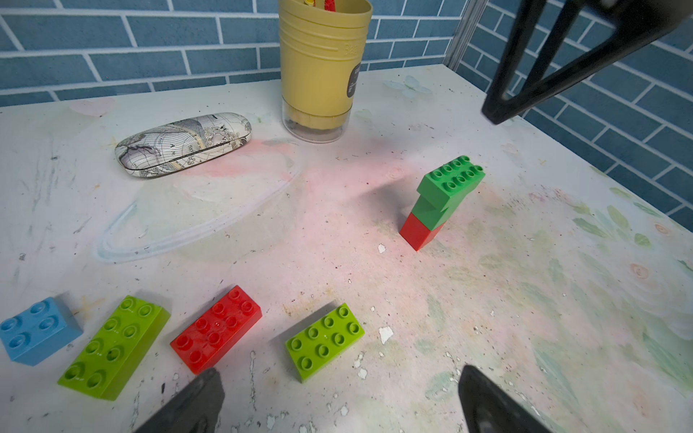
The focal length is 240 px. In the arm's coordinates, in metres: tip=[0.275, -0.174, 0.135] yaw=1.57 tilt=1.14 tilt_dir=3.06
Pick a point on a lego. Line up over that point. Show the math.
Lego: pixel (102, 368)
Going straight down, the gripper lands at: (311, 402)
Gap right in the image ≈ -0.153 m
Gap up in the image ≈ 0.016 m
Image right, in the arm's axes = (cos(yaw), sin(yaw)) = (cos(1.57), sin(1.57)) = (0.001, 1.000)
Image up, in the arm's axes = (-sin(yaw), cos(yaw)) = (-1.000, 0.001)
Move = gap right * image right + gap up * image up = -0.153 * (0.001, 1.000) + 0.016 * (-1.000, 0.001) = (-0.016, -0.153) m
Goal = tip + move = (0.275, -0.174) + (-0.016, -0.153) = (0.259, -0.327) m
Length of the move = sqrt((-0.016)^2 + (-0.153)^2) = 0.154 m
Lined up to begin with (within 0.02 m)? 0.154 >= 0.02, so no
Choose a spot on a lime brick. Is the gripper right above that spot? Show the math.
Lime brick: pixel (326, 339)
Going straight down, the gripper lands at: (311, 402)
Gap right in the image ≈ 0.008 m
Gap up in the image ≈ 0.040 m
Image right, in the arm's axes = (cos(yaw), sin(yaw)) = (cos(1.57), sin(1.57)) = (0.001, 1.000)
Image up, in the arm's axes = (-sin(yaw), cos(yaw)) = (-1.000, 0.001)
Move = gap right * image right + gap up * image up = 0.008 * (0.001, 1.000) + 0.040 * (-1.000, 0.001) = (-0.040, 0.008) m
Goal = tip + move = (0.275, -0.174) + (-0.040, 0.008) = (0.235, -0.166) m
Length of the move = sqrt((-0.040)^2 + 0.008^2) = 0.041 m
Lined up (within 0.02 m)? 0.041 >= 0.02, so no
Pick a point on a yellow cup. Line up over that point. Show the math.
Yellow cup: pixel (321, 36)
Going straight down, the gripper lands at: (311, 402)
Gap right in the image ≈ -0.022 m, ignoring height (the point only appears right of the landing spot because of the viewpoint)
Gap up in the image ≈ 0.315 m
Image right, in the arm's axes = (cos(yaw), sin(yaw)) = (cos(1.57), sin(1.57)) = (0.001, 1.000)
Image up, in the arm's axes = (-sin(yaw), cos(yaw)) = (-1.000, 0.001)
Move = gap right * image right + gap up * image up = -0.022 * (0.001, 1.000) + 0.315 * (-1.000, 0.001) = (-0.315, -0.022) m
Goal = tip + move = (0.275, -0.174) + (-0.315, -0.022) = (-0.040, -0.196) m
Length of the move = sqrt((-0.315)^2 + (-0.022)^2) = 0.316 m
Lined up to begin with (within 0.02 m)? 0.316 >= 0.02, so no
